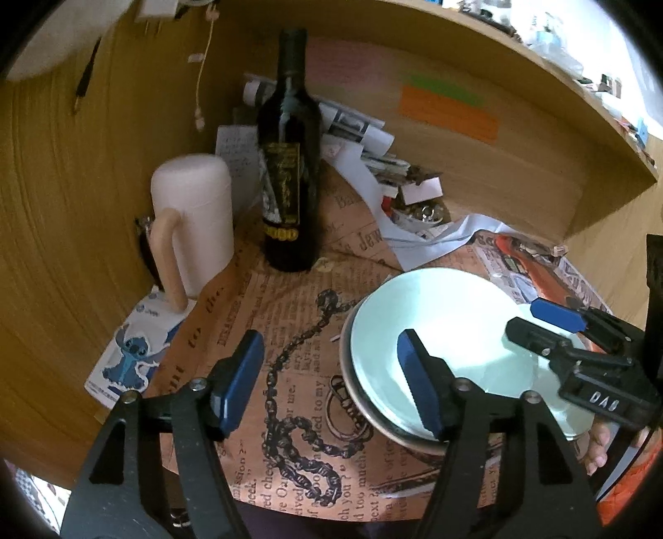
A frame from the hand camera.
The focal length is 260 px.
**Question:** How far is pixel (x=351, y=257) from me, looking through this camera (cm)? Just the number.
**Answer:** 35

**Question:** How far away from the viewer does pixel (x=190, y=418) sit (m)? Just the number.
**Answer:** 0.06

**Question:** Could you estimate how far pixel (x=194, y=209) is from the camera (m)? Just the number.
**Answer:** 0.20

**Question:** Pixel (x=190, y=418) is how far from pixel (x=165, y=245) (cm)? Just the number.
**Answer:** 15

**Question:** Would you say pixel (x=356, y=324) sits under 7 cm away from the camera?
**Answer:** no

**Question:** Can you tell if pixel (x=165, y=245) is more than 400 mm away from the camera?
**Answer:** no

